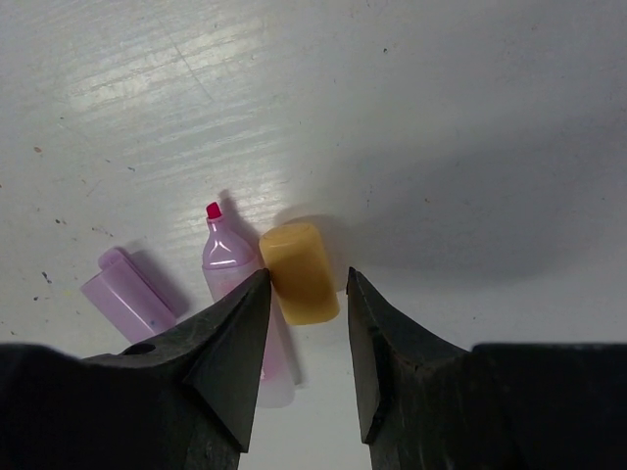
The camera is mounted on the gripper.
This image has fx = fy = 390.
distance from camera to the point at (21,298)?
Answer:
189 mm
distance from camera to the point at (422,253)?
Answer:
155 mm
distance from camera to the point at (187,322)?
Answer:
95 mm
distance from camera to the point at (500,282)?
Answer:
157 mm
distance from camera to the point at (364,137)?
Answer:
139 mm
